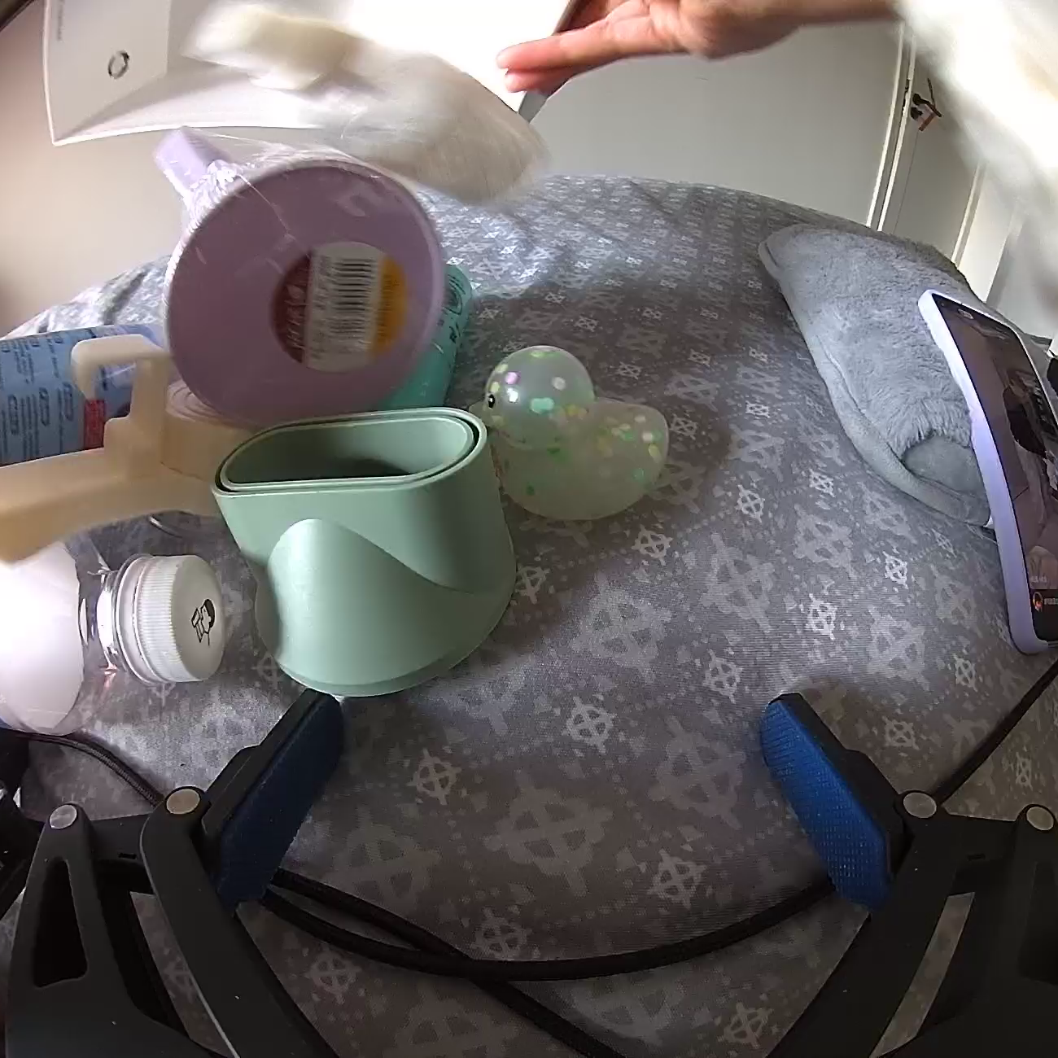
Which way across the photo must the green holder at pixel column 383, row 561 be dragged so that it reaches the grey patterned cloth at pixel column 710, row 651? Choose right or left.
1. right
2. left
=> 1
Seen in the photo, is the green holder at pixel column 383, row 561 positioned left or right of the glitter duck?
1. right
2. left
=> 2
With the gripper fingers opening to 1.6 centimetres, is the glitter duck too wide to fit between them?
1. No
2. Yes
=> 2
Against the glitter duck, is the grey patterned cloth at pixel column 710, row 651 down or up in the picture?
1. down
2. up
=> 1
